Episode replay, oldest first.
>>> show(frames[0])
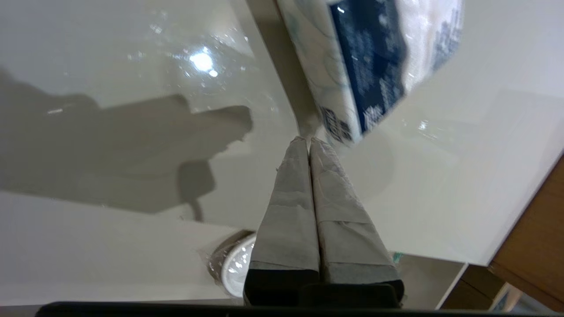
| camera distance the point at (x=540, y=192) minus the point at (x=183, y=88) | 37 centimeters |
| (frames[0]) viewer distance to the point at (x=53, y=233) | 32 centimeters |
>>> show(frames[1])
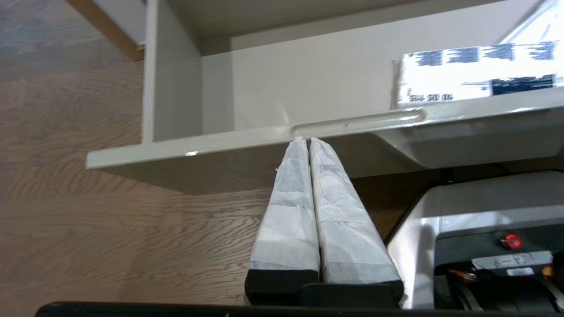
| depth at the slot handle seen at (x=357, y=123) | 27 centimeters |
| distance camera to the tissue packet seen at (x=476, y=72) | 42 centimeters |
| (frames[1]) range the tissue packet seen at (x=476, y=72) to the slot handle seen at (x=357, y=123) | 28 centimeters |
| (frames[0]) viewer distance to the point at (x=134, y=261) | 38 centimeters |
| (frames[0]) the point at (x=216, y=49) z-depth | 17 centimeters |
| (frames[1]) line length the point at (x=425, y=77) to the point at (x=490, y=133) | 19 centimeters |
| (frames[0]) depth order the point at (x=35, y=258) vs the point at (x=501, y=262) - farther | The point at (x=501, y=262) |
